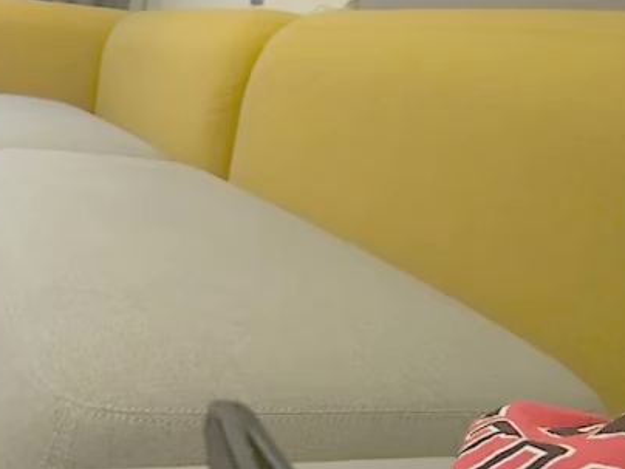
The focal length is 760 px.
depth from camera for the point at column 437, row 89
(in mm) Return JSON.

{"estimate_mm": 1157}

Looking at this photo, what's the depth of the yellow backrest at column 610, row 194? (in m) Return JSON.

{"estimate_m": 0.892}

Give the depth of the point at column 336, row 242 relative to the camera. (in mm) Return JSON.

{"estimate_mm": 1110}

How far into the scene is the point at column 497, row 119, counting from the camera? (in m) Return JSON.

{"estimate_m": 1.047}

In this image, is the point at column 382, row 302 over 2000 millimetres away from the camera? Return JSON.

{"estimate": false}

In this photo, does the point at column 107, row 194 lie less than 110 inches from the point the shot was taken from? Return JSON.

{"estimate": true}

